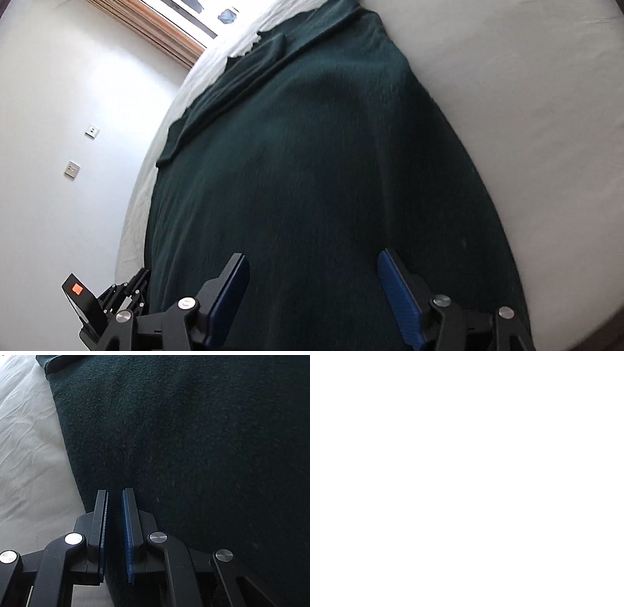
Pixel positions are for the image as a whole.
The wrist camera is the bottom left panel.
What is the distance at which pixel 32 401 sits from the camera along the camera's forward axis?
0.246 metres

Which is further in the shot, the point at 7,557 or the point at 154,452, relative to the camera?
the point at 154,452

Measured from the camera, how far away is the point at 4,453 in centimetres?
20.6

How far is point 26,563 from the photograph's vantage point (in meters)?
0.064

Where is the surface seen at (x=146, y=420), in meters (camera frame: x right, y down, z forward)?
(-0.005, -0.044, 0.154)

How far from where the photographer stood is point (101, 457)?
154mm

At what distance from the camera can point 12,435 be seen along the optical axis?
219 millimetres

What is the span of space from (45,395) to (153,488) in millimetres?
210

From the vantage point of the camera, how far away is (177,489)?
127 millimetres

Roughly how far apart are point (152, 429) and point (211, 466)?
0.170ft

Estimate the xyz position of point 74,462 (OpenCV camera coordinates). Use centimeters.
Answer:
(-6.3, -1.4, 16.1)

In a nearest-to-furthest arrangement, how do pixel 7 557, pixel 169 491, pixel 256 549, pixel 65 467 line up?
pixel 7 557 < pixel 256 549 < pixel 169 491 < pixel 65 467

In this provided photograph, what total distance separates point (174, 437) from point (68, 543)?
98mm

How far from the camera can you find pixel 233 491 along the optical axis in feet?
0.371

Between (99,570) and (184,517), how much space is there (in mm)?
61

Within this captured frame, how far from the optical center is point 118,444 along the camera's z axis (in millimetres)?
153

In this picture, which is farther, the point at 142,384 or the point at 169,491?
the point at 142,384
